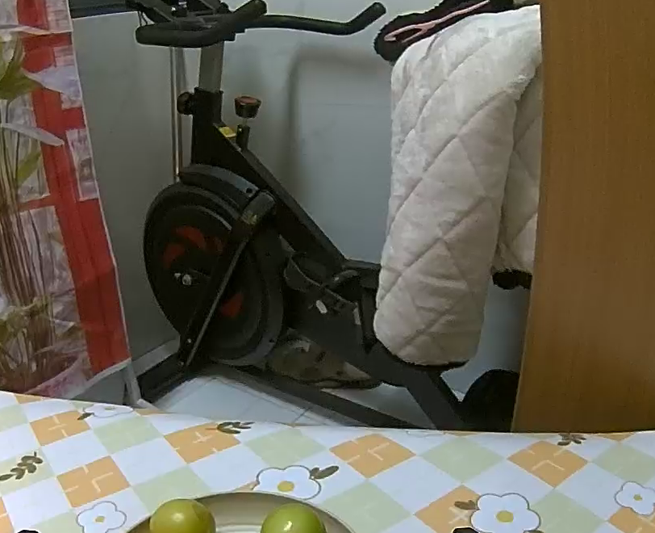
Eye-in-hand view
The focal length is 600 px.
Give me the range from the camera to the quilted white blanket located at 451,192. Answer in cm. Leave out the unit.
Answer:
78.7
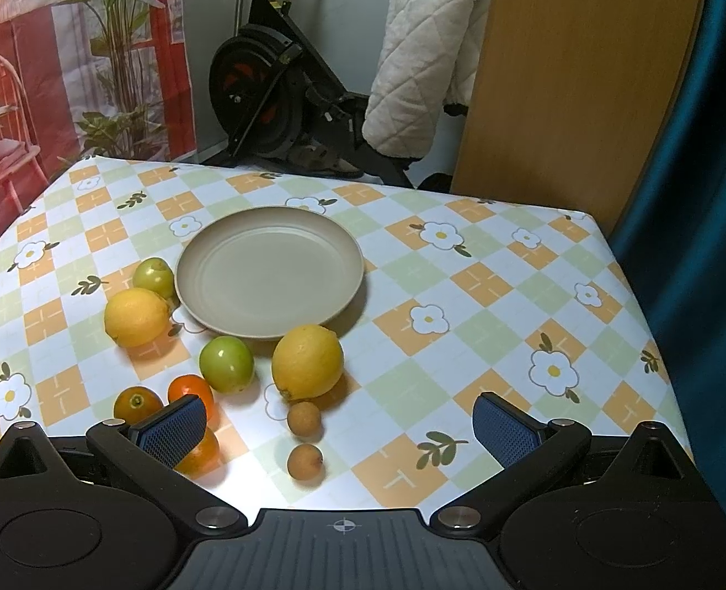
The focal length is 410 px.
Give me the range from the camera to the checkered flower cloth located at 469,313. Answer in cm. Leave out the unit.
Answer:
43.0
